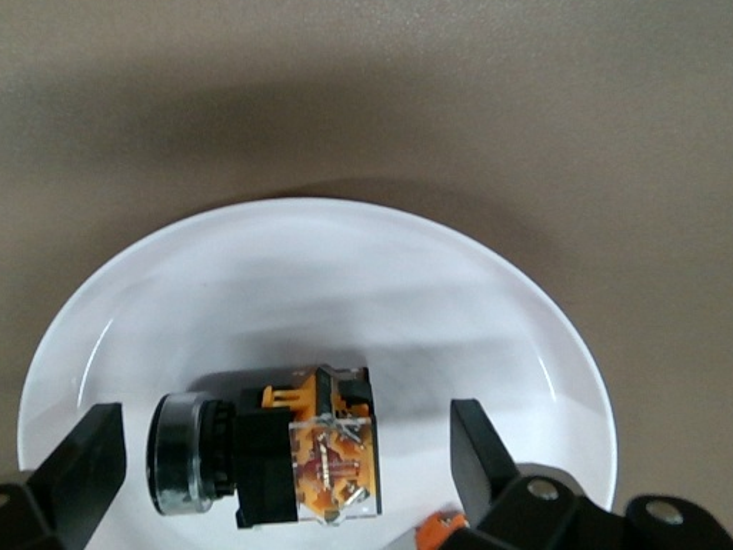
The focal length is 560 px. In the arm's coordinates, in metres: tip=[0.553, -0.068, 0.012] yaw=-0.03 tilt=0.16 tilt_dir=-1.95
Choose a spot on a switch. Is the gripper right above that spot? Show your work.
Switch: at (270, 457)
Spot straight below the gripper: (287, 408)
Gap right in the image: about -0.004 m
Gap up in the image: about -0.011 m
Image right, in the arm's axes = (cos(yaw), sin(yaw)) = (cos(-0.03), sin(-0.03)) = (1.000, -0.030)
Image up, in the arm's axes = (-sin(yaw), cos(yaw)) = (0.030, 1.000)
Move = gap right * image right + gap up * image up = -0.004 * (1.000, -0.030) + (-0.011) * (0.030, 1.000) = (-0.004, -0.011) m
New position = tip + move = (0.553, -0.068) + (-0.004, -0.011) = (0.549, -0.079) m
Length of the move = sqrt((-0.004)^2 + (-0.011)^2) = 0.012 m
Lined up (within 0.02 m)? 0.012 < 0.02, so yes
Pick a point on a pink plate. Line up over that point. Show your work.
Pink plate: at (292, 277)
Spot straight below the gripper: (287, 408)
Gap right in the image: about 0.000 m
Gap up in the image: about 0.034 m
Image right, in the arm's axes = (cos(yaw), sin(yaw)) = (cos(-0.03), sin(-0.03)) = (1.000, -0.030)
Image up, in the arm's axes = (-sin(yaw), cos(yaw)) = (0.030, 1.000)
Move = gap right * image right + gap up * image up = 0.000 * (1.000, -0.030) + 0.034 * (0.030, 1.000) = (0.001, 0.034) m
New position = tip + move = (0.553, -0.068) + (0.001, 0.034) = (0.554, -0.034) m
Length of the move = sqrt(0.001^2 + 0.034^2) = 0.034 m
Lined up already (within 0.02 m)? 0.034 >= 0.02, so no
